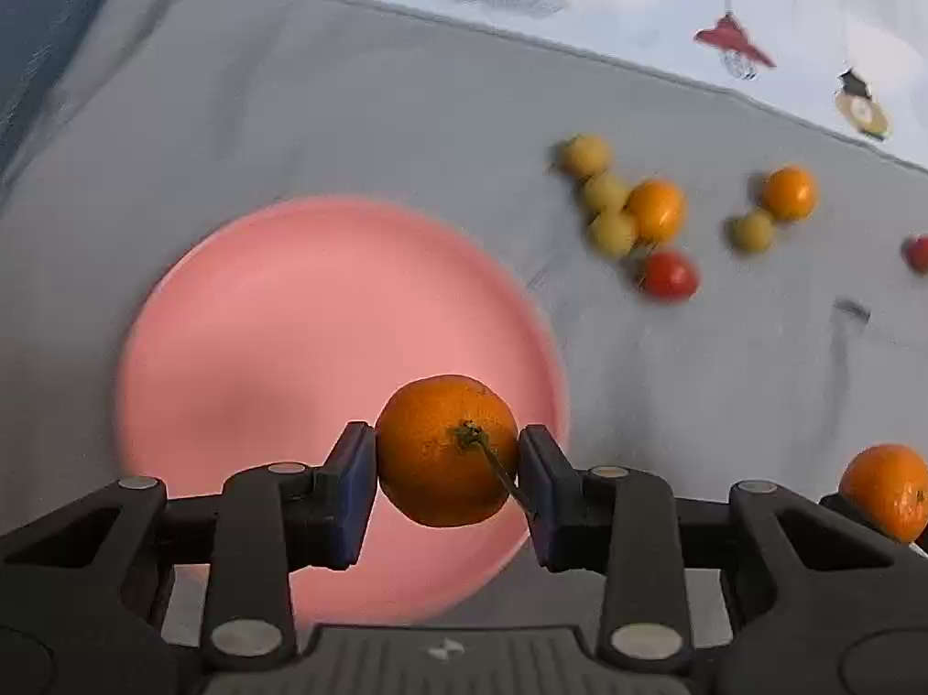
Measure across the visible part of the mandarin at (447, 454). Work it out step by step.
Real size ≈ 3.2 cm
Endpoints: (447, 374), (447, 527)
Size in pixels = 527 - 374 = 153 px
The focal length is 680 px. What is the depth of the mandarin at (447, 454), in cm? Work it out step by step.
Depth = focal length * real size / size in pixels = 680 * 3.2 / 153 = 14.2 cm
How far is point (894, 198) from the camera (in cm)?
48.1
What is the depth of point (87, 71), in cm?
35.9
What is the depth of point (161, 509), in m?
0.090
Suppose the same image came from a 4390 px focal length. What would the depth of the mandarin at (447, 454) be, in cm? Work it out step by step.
Depth = focal length * real size / size in pixels = 4390 * 3.2 / 153 = 91.8 cm
